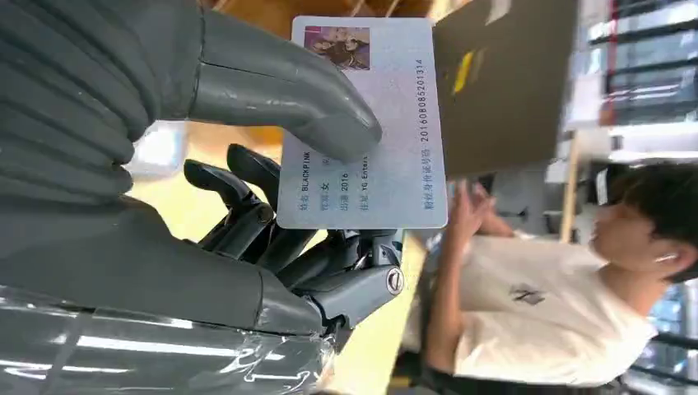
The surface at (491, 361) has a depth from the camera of 0.69 metres.
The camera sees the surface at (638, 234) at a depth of 0.64 metres.
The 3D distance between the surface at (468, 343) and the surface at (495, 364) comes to 0.06 metres.
